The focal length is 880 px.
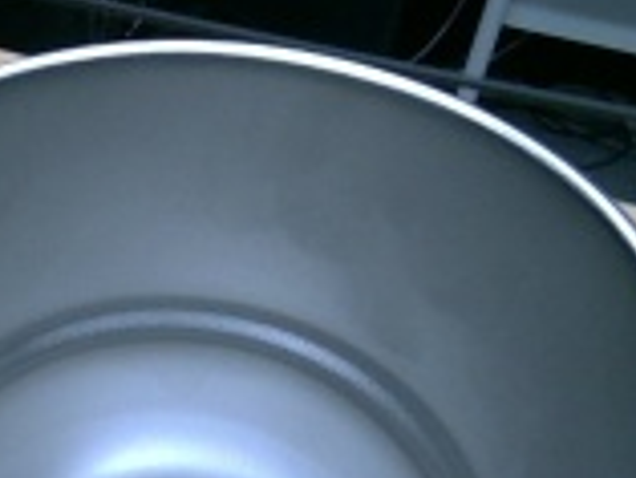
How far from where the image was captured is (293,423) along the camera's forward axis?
0.108 metres

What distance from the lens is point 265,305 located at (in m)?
0.104

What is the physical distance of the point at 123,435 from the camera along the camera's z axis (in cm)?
10.8

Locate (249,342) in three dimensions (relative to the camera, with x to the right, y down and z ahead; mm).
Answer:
(-8, 12, 106)

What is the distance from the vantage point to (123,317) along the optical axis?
10.2cm

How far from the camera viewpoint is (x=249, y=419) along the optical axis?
110 mm

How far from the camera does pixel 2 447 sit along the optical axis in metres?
0.096

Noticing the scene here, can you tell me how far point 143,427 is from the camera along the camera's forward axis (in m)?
0.109

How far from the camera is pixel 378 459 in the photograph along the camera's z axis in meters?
0.104

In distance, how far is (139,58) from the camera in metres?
0.091
